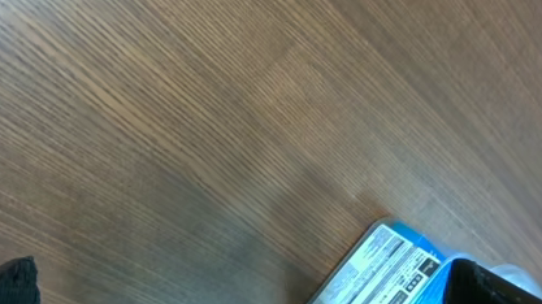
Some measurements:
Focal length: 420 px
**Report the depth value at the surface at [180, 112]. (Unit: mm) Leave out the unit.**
228

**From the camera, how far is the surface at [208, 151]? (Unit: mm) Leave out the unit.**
241

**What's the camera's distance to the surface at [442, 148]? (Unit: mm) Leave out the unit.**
312

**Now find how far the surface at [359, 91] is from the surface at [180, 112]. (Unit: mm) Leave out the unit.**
115

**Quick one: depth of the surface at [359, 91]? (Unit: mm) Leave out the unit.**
271

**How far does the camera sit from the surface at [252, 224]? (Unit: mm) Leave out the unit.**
265

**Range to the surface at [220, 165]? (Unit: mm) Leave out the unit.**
246

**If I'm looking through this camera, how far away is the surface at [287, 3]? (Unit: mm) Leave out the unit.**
236

